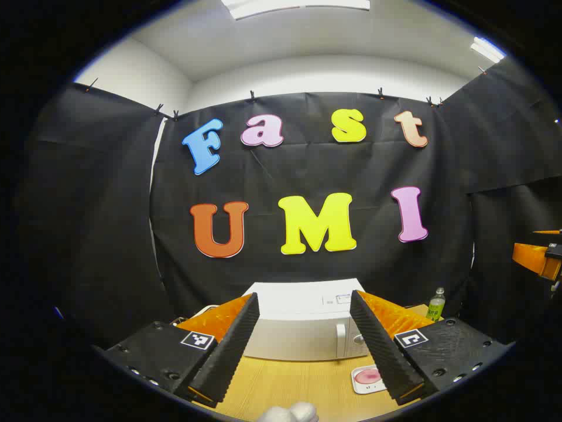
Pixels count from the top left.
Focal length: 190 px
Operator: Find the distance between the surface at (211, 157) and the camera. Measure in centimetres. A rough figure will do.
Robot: I'd estimate 88 centimetres.
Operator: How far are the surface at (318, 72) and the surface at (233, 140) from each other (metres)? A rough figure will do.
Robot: The distance is about 0.76 metres.
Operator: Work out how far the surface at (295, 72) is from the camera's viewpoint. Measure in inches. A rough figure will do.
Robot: It's roughly 35 inches from the lens.
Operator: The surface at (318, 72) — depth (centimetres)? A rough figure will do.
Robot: Looks like 87 centimetres.
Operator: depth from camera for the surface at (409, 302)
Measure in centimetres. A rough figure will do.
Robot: I'd estimate 65 centimetres.
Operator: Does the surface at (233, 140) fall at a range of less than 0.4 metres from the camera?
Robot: No.
